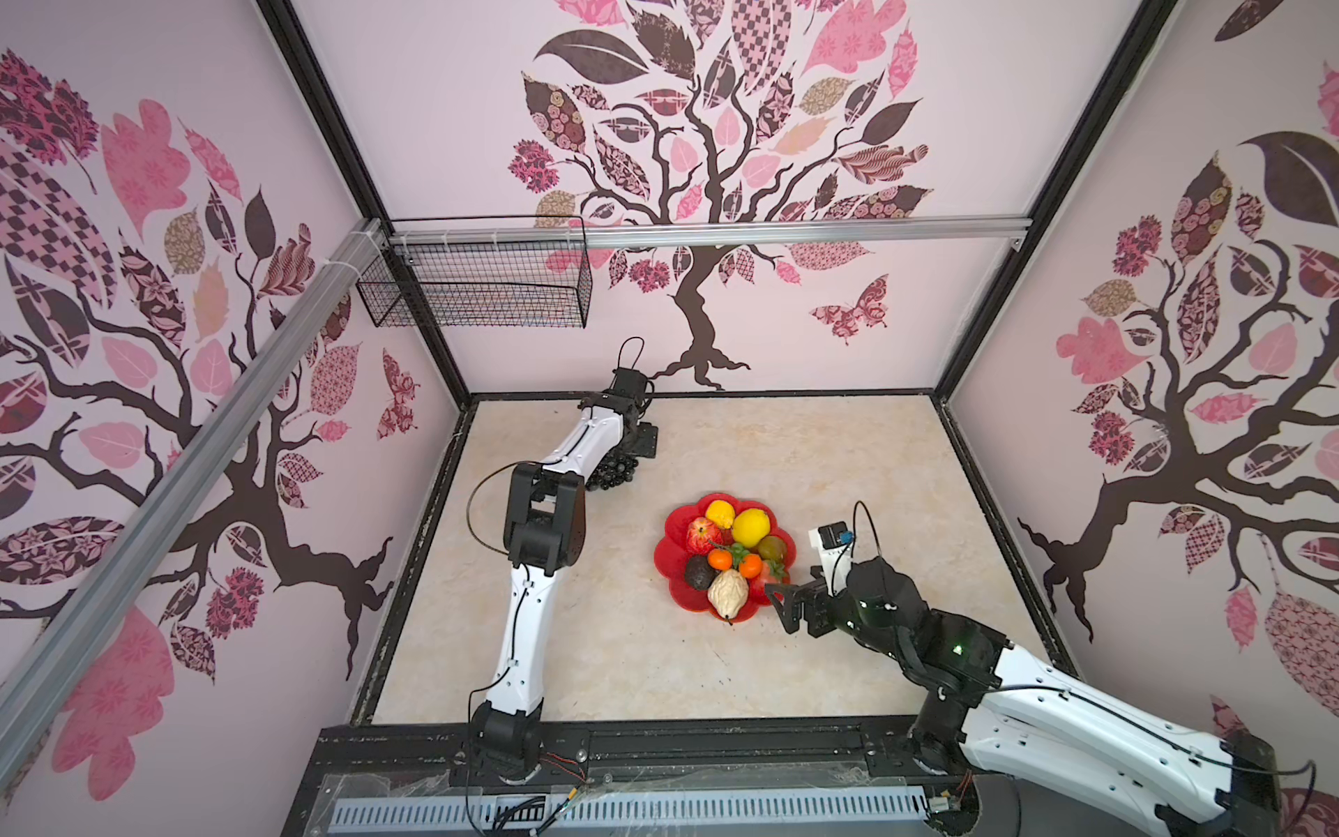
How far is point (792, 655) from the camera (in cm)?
85.2
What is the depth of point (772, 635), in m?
0.871
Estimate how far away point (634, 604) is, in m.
0.909
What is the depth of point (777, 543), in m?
0.914
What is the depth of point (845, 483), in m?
1.087
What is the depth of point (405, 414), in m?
1.036
